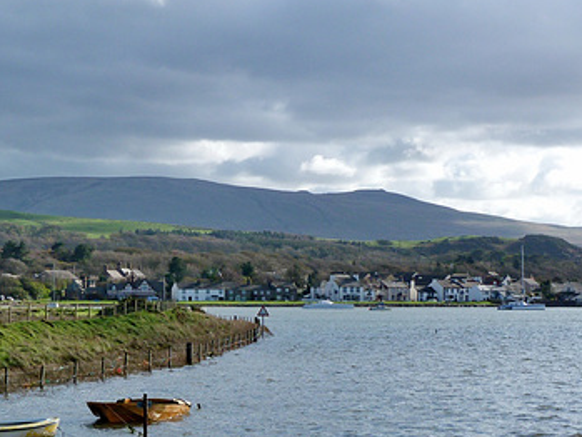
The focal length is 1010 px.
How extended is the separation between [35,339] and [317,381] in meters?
16.4

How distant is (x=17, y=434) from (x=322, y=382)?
28.1 m

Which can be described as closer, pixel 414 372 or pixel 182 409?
pixel 182 409

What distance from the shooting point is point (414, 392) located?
50846 millimetres

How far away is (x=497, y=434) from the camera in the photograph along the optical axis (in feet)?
115

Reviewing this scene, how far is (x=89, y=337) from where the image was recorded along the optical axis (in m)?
65.8

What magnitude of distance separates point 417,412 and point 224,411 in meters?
7.97

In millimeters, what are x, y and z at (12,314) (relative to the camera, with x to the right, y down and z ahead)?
(-17910, 6146, 63694)

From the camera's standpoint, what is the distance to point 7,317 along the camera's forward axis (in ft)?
200

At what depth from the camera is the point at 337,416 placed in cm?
3988

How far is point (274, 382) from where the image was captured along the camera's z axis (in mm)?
55936

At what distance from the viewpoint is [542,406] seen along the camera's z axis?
148 ft

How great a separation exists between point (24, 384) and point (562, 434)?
25927 millimetres

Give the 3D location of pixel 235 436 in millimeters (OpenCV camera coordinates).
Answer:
(-1836, 7305, 33521)

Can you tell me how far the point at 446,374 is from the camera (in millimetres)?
63532

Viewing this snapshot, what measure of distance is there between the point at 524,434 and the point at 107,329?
4271cm

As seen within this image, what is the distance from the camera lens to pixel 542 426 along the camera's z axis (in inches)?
1480

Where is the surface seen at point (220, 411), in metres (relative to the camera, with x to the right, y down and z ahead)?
(-2.87, 7.93, 41.16)

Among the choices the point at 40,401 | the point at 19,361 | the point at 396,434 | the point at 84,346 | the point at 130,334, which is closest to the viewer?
the point at 396,434

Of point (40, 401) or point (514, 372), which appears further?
point (514, 372)

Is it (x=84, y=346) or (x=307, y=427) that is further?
(x=84, y=346)

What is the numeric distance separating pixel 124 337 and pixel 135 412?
1507 inches

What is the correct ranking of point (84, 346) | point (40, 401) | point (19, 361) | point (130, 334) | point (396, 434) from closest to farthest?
point (396, 434), point (40, 401), point (19, 361), point (84, 346), point (130, 334)
